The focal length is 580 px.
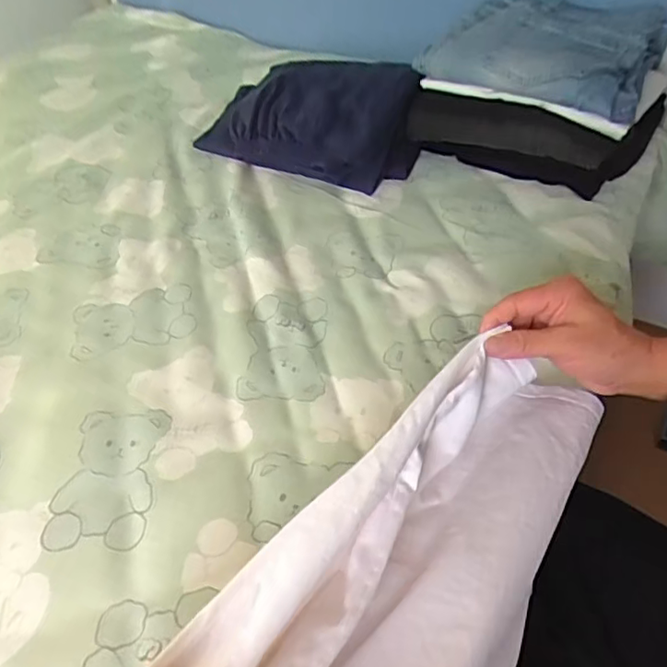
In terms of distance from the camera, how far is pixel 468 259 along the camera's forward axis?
0.714 meters

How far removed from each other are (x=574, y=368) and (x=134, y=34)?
43.35 inches

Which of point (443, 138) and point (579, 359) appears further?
point (443, 138)

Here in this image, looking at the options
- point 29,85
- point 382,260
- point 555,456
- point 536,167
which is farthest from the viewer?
point 29,85

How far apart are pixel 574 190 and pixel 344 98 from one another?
1.119 ft

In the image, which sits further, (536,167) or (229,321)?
(536,167)

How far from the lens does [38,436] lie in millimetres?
550

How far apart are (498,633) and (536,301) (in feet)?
0.837

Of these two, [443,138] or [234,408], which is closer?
[234,408]

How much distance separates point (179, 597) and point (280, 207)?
1.666 ft

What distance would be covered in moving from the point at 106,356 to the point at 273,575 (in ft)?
1.116

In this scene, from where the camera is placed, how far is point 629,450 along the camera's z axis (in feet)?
1.794

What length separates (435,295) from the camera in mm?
663

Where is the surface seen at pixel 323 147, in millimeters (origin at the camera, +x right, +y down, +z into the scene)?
(-14, -261, 816)

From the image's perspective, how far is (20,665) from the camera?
16.39 inches

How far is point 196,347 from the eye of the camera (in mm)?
621

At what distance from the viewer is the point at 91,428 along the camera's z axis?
0.553 m

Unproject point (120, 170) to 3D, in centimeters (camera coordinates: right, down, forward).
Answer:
(-31.2, -23.8, 84.8)

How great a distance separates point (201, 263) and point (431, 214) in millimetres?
306

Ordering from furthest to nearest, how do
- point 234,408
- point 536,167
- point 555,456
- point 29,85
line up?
point 29,85
point 536,167
point 234,408
point 555,456

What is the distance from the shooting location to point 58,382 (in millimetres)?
594

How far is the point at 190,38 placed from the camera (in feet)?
3.628

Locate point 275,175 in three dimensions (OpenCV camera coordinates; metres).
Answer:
(-0.083, -0.228, 0.838)
